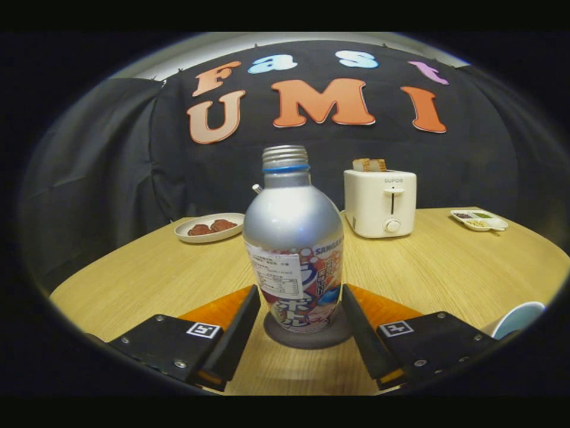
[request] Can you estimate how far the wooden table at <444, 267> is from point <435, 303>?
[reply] 9.1 cm.
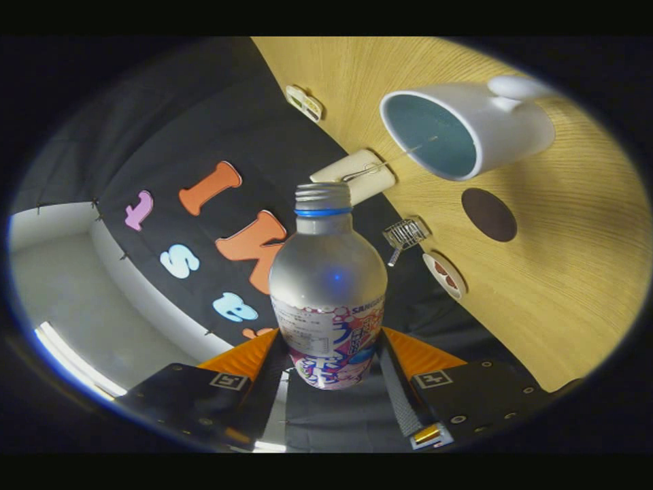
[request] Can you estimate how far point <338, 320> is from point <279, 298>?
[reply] 3.1 cm.
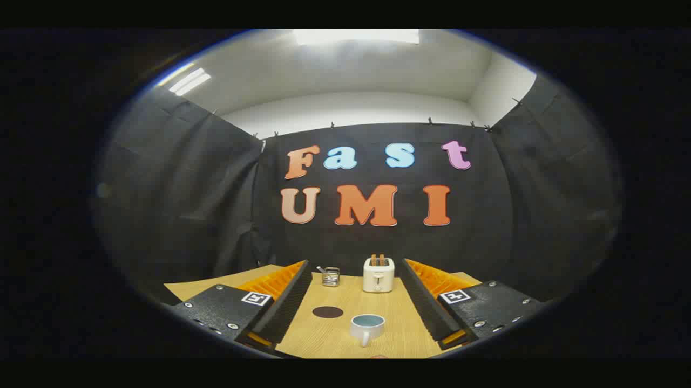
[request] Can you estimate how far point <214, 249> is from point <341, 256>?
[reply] 85.7 cm.
